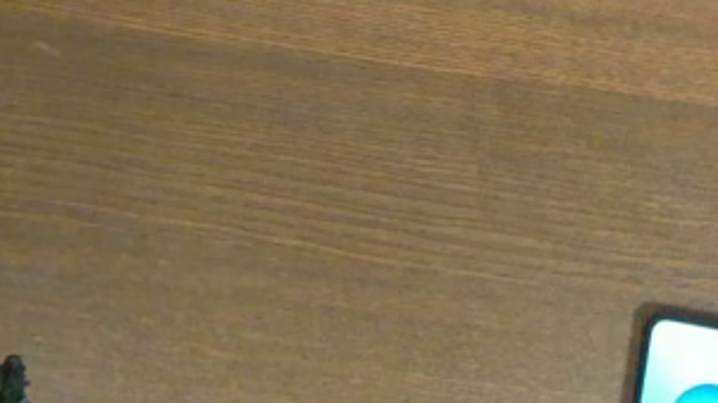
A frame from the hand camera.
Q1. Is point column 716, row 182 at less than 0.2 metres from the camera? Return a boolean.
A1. false

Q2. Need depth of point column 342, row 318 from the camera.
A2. approx. 40.3 centimetres

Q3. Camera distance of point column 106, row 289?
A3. approx. 40.7 centimetres

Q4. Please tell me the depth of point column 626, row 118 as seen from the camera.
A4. approx. 40.6 centimetres

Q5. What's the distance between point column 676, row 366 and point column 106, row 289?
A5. approx. 29.2 centimetres

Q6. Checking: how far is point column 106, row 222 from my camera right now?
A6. approx. 41.0 centimetres

